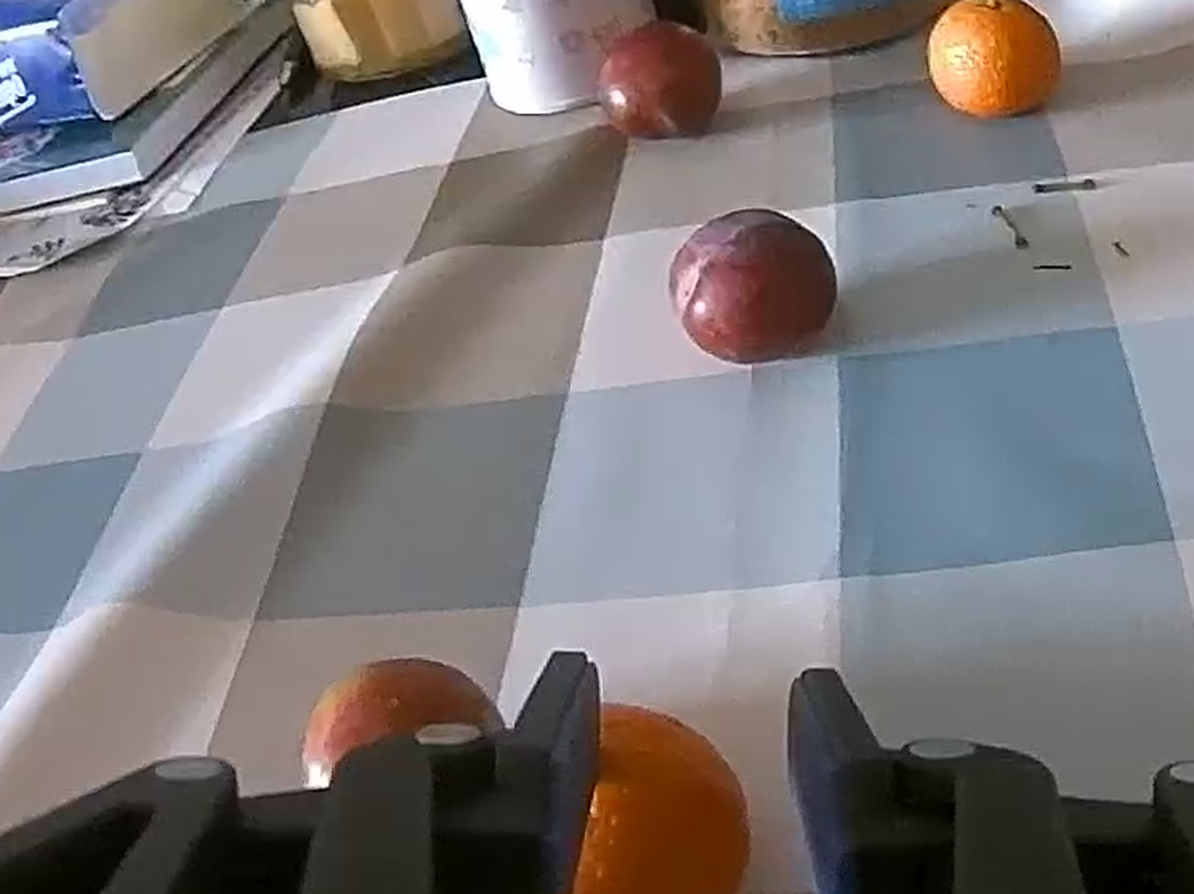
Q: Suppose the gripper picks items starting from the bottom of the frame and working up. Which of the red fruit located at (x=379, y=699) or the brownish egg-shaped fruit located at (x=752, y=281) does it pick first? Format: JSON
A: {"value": "the red fruit"}
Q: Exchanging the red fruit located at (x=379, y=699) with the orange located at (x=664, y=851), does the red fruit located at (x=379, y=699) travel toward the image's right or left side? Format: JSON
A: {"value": "right"}
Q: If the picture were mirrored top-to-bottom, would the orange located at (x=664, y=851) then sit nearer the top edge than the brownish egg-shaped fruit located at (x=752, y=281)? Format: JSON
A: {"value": "yes"}
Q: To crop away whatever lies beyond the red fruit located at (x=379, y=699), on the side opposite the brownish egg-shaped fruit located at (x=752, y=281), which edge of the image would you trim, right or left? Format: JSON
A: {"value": "left"}
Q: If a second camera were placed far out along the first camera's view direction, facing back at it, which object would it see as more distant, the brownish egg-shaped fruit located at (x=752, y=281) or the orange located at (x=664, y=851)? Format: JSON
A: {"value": "the orange"}
